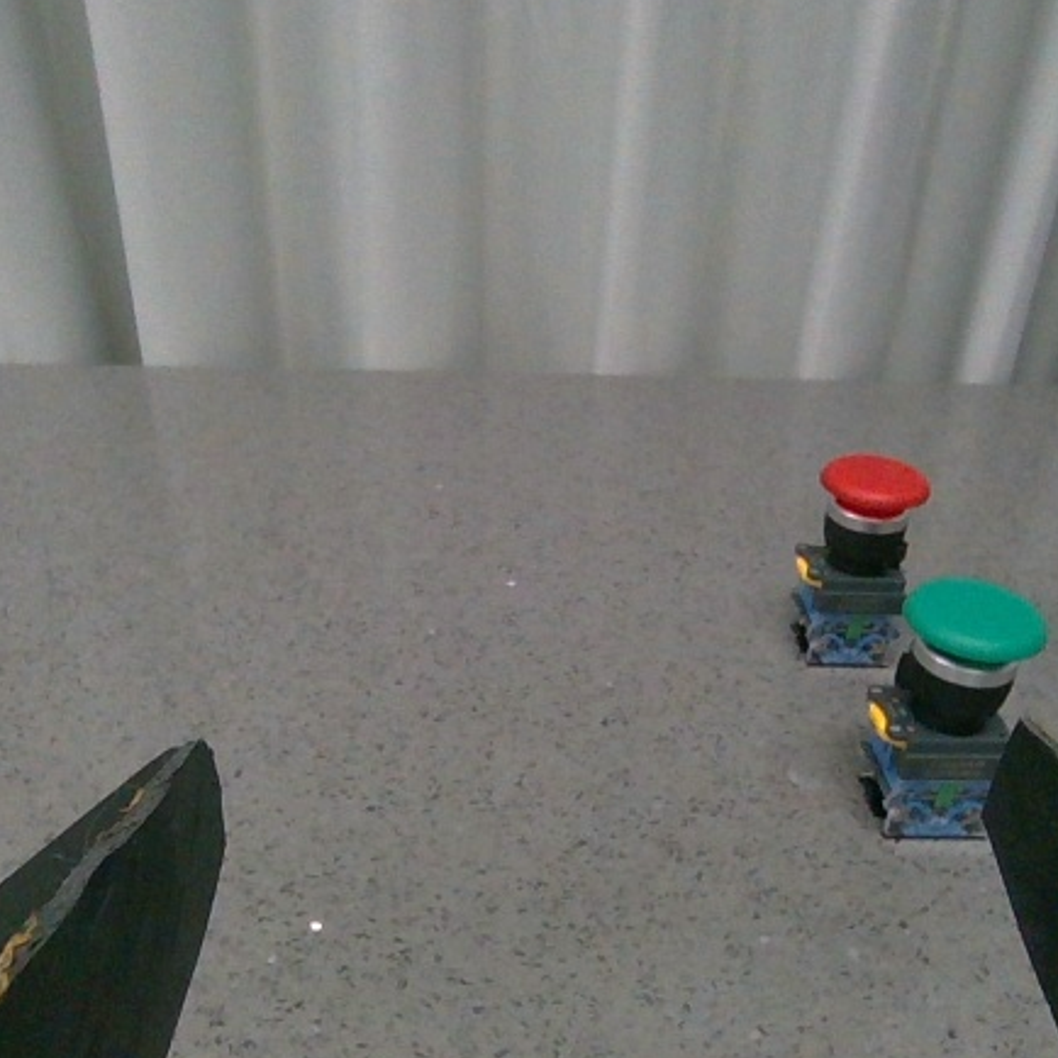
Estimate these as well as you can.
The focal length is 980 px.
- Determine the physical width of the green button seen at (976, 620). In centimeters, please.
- 3.6 cm
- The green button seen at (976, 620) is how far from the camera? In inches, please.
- 10.4 in
